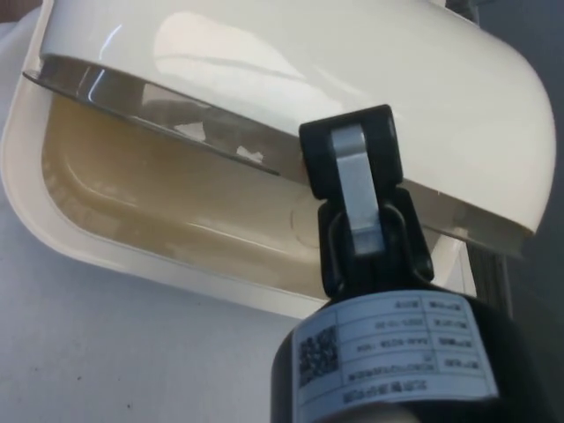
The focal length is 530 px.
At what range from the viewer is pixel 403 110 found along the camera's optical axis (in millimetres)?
276

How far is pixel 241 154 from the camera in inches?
11.44

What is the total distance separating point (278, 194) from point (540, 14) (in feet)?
3.16

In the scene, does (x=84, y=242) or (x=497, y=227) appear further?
(x=84, y=242)

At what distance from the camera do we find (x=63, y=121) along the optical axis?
0.41m

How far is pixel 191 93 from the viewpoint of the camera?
24.3 cm

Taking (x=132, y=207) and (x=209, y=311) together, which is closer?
(x=132, y=207)

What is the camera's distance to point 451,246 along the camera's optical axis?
43.5 cm

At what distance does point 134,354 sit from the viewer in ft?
1.75

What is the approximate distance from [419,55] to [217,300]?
0.34 meters

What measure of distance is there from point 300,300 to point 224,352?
0.580 feet

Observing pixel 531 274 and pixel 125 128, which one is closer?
pixel 125 128

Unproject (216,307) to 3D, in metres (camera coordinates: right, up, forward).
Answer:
(-0.069, -0.088, 0.548)

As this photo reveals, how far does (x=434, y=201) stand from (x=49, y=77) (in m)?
0.21

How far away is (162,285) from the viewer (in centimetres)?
52.9

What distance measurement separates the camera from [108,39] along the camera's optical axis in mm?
234

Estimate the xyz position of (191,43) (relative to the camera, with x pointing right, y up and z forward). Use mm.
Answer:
(-41, 79, 241)

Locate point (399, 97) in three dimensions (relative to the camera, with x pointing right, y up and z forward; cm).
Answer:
(5.9, 6.3, 27.5)

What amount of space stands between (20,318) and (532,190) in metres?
0.44

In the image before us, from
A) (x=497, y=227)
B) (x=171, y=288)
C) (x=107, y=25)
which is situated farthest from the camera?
(x=171, y=288)

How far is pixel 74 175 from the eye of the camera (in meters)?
0.47

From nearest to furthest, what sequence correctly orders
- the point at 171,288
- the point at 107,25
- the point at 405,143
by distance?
the point at 107,25 → the point at 405,143 → the point at 171,288

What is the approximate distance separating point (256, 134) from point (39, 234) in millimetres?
175
